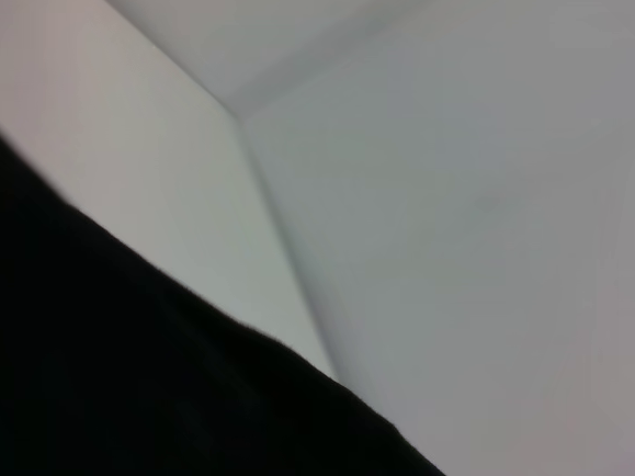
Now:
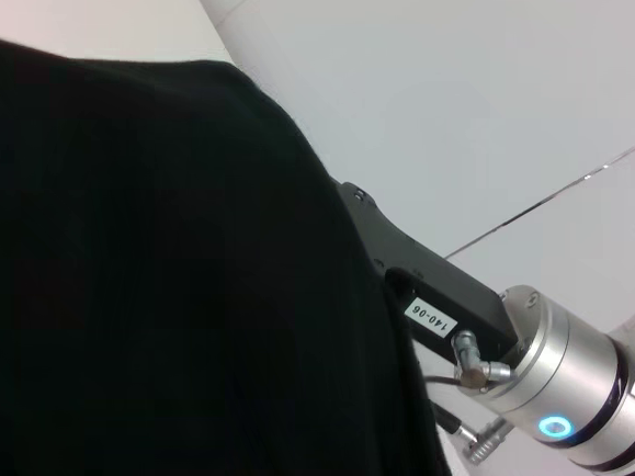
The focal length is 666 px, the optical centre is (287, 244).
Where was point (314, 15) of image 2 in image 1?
[399, 340]
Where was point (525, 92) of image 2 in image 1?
[573, 440]
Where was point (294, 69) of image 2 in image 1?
[379, 380]
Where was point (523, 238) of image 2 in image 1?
out of view
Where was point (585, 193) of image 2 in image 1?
out of view
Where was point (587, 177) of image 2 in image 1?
out of view
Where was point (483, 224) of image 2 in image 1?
out of view
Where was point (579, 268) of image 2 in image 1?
out of view
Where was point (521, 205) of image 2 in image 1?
out of view
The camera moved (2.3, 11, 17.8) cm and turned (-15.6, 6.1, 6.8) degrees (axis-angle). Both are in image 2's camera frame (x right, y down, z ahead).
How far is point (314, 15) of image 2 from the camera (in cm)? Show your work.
Same point in image 1: (399, 340)
Lens distortion: small
With the camera's turn undone = (399, 340) rotated by (15.6, -6.1, -6.8) degrees = (327, 148)
Shift in y = 148 - 15 = 133 px
Pixels from centre = 148 - 244 = -96 px
Depth = (focal length * move down - pixels from centre * move ahead) / shift = (666 * 11 - (-96) * 17.8) / 133 = (7326 - (-1708.8)) / 133 = 9034.8 / 133 = 67.9 cm
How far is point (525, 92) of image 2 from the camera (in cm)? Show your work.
Same point in image 1: (573, 440)
Lens distortion: small
With the camera's turn undone = (573, 440) rotated by (15.6, -6.1, -6.8) degrees = (493, 221)
Shift in y = 221 - 92 = 129 px
Pixels from centre = 221 - 244 = -23 px
Depth = (focal length * move down - pixels from centre * move ahead) / shift = (666 * 11 - (-23) * 17.8) / 129 = (7326 - (-409.4)) / 129 = 7735.4 / 129 = 60.0 cm
